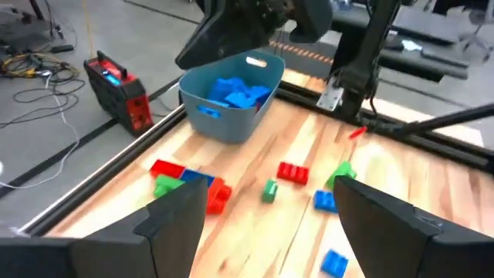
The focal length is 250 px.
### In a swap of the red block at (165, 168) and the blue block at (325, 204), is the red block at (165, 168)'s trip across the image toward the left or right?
Right

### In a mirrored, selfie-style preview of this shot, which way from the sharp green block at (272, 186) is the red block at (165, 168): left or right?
Right

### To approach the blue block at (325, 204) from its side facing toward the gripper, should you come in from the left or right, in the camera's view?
Left

